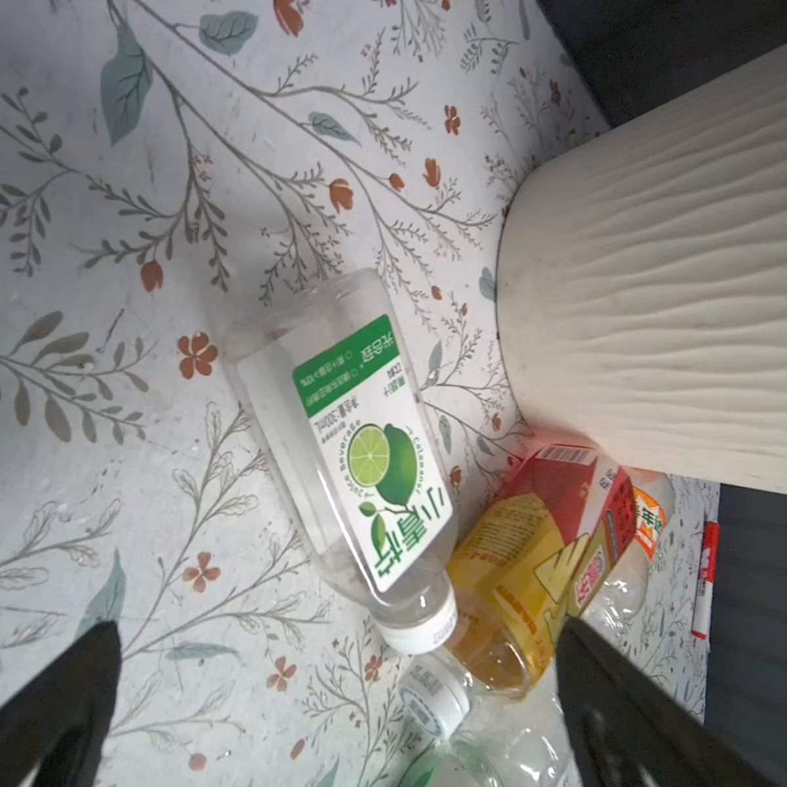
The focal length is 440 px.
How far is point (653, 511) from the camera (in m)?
0.327
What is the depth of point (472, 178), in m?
0.284
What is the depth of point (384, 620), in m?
0.200
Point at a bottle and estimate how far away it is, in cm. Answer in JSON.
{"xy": [320, 364], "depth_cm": 15.8}
